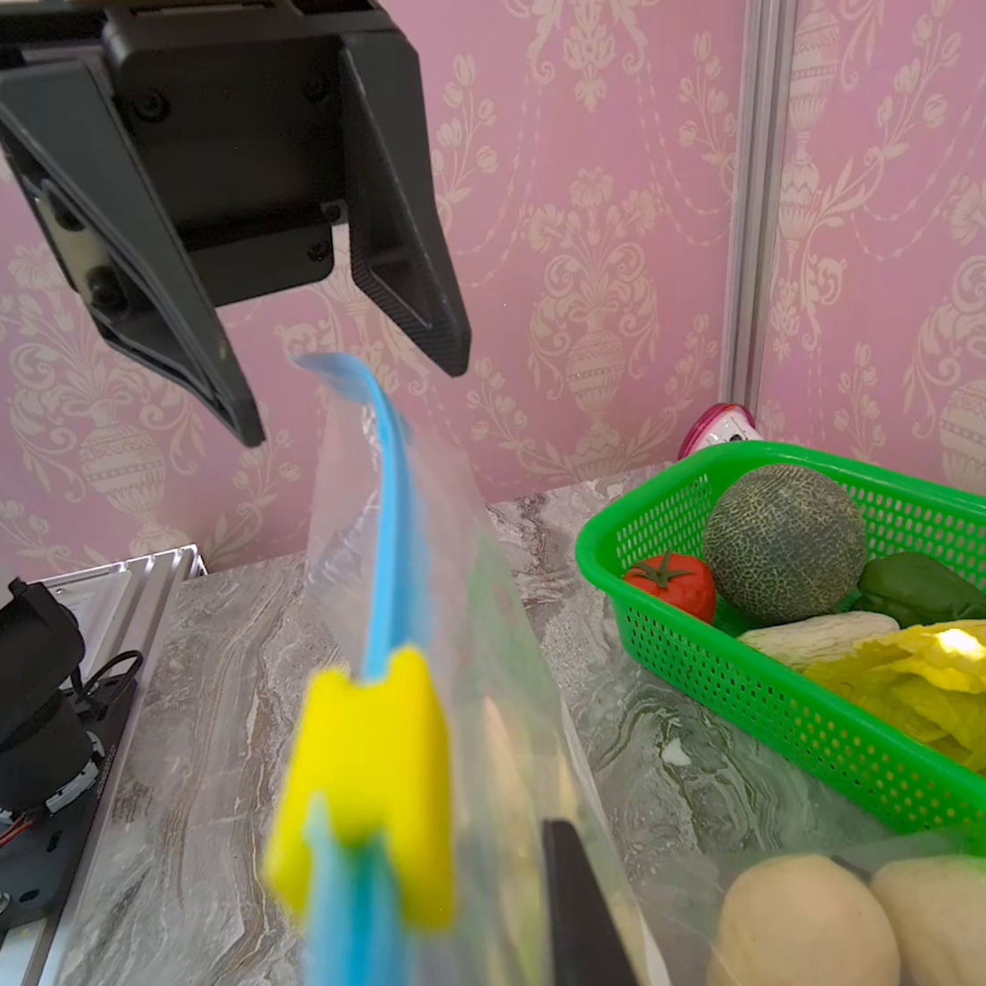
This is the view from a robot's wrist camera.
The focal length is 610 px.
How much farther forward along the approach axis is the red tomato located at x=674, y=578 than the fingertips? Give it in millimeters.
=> I'd say 339 mm.
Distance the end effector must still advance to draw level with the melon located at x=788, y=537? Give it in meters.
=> Roughly 0.327 m ahead of the tips.
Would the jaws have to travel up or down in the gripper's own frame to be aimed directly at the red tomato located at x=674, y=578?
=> Move the gripper down.
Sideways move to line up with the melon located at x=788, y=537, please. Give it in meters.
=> From here, 0.199 m right.
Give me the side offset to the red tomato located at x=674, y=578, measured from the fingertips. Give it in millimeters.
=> Looks like 124 mm right.
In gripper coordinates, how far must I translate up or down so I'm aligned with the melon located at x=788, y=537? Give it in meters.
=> Move the gripper 0.123 m down.
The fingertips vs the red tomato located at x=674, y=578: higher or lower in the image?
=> The fingertips are lower in the image.
